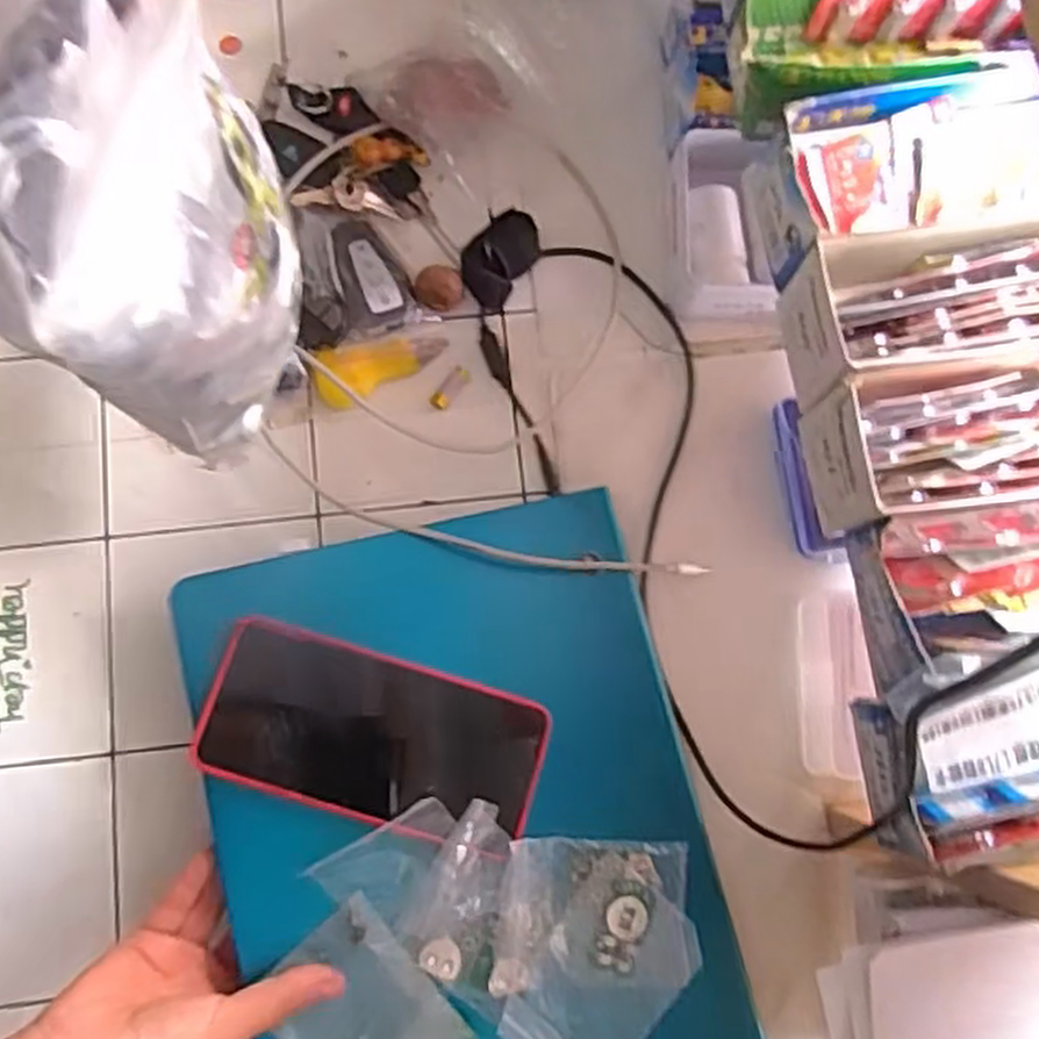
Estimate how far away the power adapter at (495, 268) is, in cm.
53.6
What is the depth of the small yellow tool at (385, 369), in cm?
53.0
